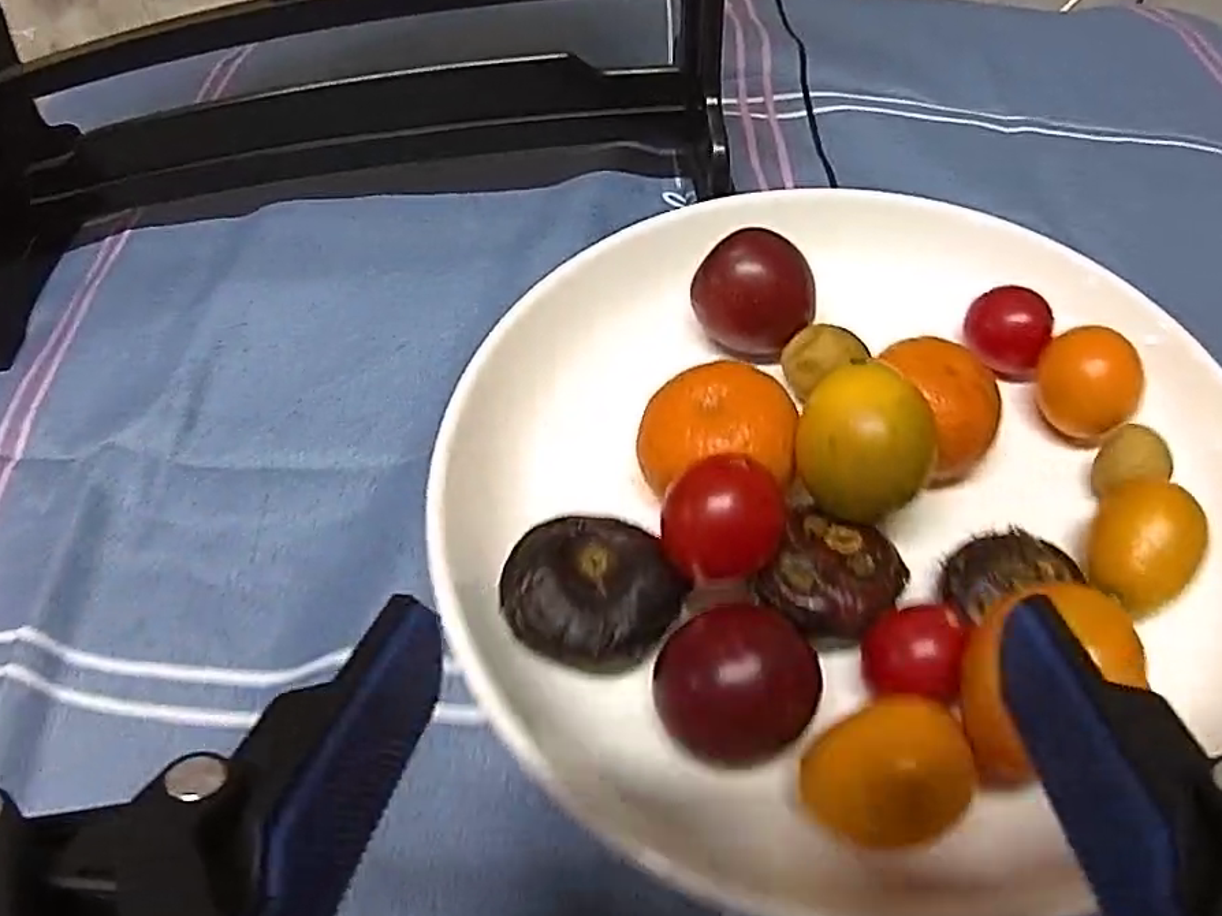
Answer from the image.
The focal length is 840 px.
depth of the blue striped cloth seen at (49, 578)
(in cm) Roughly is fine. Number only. 21
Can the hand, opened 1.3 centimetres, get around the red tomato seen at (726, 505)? No
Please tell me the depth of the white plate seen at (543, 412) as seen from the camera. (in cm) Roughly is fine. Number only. 25
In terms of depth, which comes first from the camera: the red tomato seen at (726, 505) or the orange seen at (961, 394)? red tomato
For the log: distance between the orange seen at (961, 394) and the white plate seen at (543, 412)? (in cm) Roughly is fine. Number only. 12
